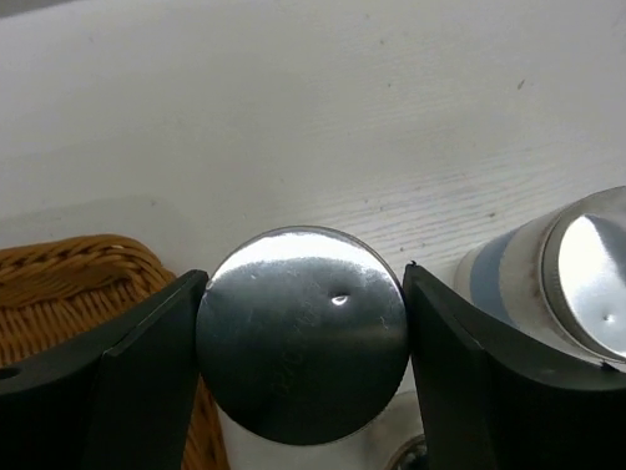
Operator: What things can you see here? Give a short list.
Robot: Shiny round-topped object, wicker basket, silver-topped container, another partly hidden round object
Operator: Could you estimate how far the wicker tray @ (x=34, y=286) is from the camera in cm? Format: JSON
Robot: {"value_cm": 28.1}
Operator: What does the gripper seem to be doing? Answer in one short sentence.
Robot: It seems to be picking up or putting down an object with a round, shiny top.
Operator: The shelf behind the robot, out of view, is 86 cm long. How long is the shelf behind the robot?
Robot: 86 cm
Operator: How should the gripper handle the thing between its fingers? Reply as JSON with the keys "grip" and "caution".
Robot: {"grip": "hold it evenly from both sides", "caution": "the smooth surface may slip, and other items nearby could be knocked"}
